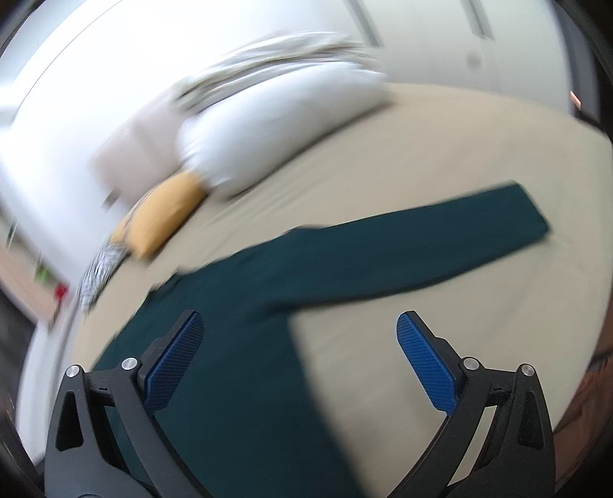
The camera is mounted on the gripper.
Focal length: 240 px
* **the spot at pixel (305, 294) or the spot at pixel (254, 402) farther away:** the spot at pixel (305, 294)
* **the sweater at (238, 344) distance from lens:** 25.2 cm
* **camera range gap the spot at pixel (147, 162) over the spot at pixel (471, 95):** 86.7 cm
* **lens-to-spot at pixel (110, 310) distance:** 53.6 cm
* **true distance the spot at pixel (147, 162) to the sweater at (238, 344):** 151.8 cm
* **farther from camera (the spot at pixel (186, 414) vs the spot at pixel (173, 299)):** the spot at pixel (173, 299)
* **spatial distance the spot at pixel (471, 95) to the spot at pixel (110, 310):** 118.2 cm
* **straight-line distance the spot at pixel (305, 294) to the spot at pixel (173, 299):** 28.7 cm
